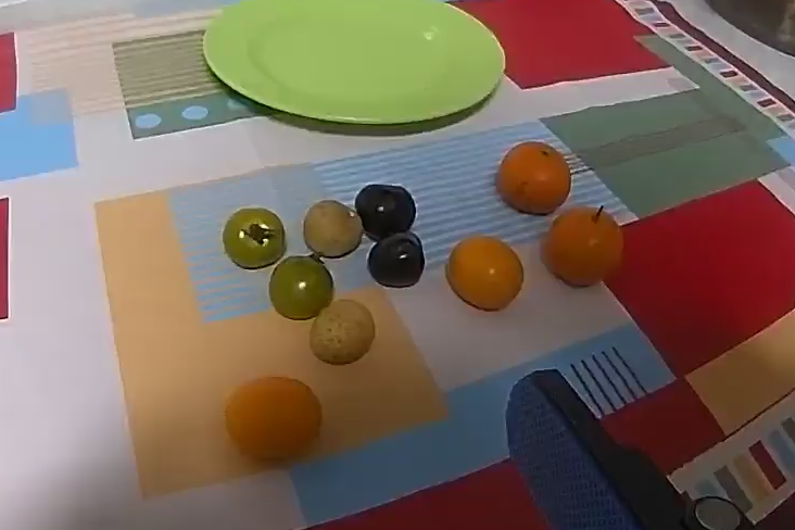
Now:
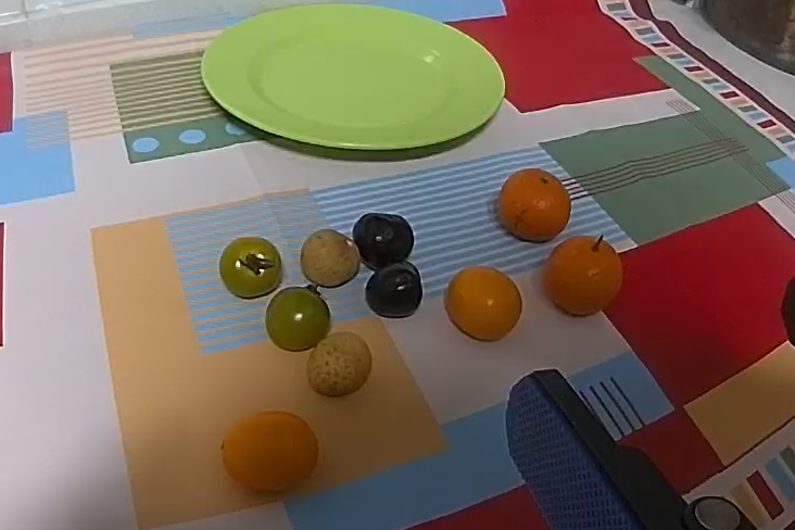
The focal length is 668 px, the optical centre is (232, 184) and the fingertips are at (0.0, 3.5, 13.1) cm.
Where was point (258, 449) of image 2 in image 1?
[261, 415]
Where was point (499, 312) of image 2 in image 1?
[500, 281]
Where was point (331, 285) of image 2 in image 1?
[334, 255]
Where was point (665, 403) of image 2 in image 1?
[666, 372]
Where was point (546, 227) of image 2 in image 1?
[547, 200]
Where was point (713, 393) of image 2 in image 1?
[714, 363]
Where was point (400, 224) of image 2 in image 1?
[402, 195]
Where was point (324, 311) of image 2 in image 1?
[327, 280]
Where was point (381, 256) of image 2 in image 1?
[383, 227]
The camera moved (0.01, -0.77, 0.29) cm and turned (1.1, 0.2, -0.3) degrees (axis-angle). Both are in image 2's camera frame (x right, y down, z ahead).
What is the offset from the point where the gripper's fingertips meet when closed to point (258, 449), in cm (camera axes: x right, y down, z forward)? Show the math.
Same point in image 1: (261, 415)
Lens distortion: too large to triangulate
Estimated depth ≈ 22.6 cm
Right of the camera ≈ 0.9 cm
Down from the camera ≈ 9.5 cm
From the fingertips = (right, down, depth) − fingertips = (0.9, 9.5, 22.6) − (0.0, 3.5, 13.1) = (0.9, 6.0, 9.5) cm
Between the fingers? no
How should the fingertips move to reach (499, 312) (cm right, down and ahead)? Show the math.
Same point in image 1: (500, 281)
Lens distortion: too large to triangulate
Estimated depth ≈ 27.6 cm
Right of the camera ≈ 11.8 cm
Down from the camera ≈ 5.7 cm
From the fingertips = (right, down, depth) − fingertips = (11.8, 5.7, 27.6) − (0.0, 3.5, 13.1) = (11.8, 2.2, 14.5) cm
Between the fingers? no
